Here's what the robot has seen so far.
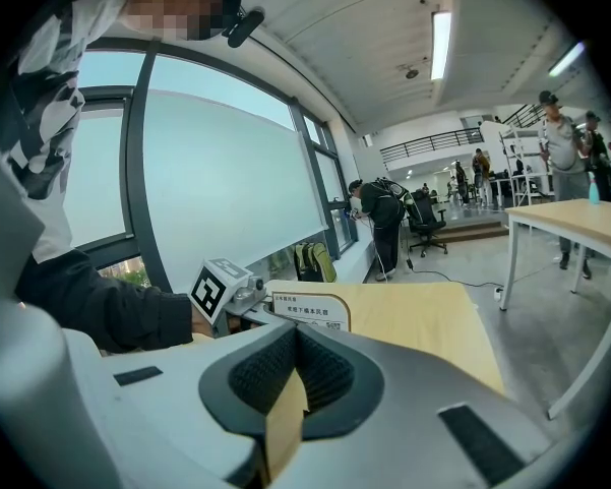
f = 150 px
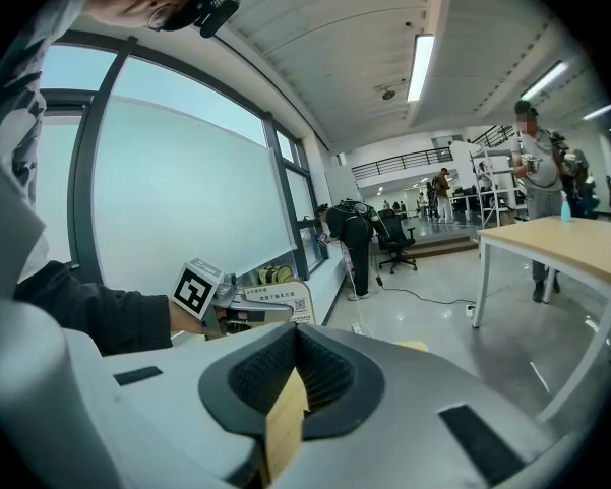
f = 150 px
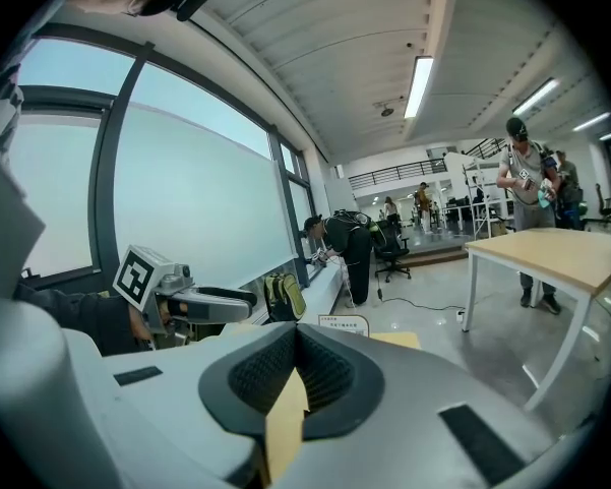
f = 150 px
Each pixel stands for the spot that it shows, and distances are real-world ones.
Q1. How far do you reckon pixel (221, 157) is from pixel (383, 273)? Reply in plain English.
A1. Straight line: 2961 mm.

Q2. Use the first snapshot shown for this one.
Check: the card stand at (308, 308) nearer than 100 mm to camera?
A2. No.

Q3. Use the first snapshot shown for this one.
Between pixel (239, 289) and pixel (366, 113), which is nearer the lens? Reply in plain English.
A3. It looks like pixel (239, 289) is nearer.

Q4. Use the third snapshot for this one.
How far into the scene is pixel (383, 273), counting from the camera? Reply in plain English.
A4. Around 2677 mm.

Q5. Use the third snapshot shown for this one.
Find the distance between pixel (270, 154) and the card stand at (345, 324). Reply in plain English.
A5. That's roughly 2076 mm.

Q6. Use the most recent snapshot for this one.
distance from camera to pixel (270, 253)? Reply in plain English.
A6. Roughly 1455 mm.

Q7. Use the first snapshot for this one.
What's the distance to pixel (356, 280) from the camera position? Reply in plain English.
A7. About 1527 mm from the camera.

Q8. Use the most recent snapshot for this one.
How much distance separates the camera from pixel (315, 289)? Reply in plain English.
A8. Approximately 1757 mm.

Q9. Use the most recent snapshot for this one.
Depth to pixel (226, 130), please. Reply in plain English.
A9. The camera is 1140 mm from pixel (226, 130).

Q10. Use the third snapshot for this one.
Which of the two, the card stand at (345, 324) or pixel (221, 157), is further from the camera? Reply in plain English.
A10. Pixel (221, 157) is further.

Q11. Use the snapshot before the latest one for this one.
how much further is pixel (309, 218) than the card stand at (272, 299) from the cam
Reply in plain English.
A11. Around 2076 mm deeper.

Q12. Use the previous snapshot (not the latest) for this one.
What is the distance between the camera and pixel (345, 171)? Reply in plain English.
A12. Close to 2317 mm.

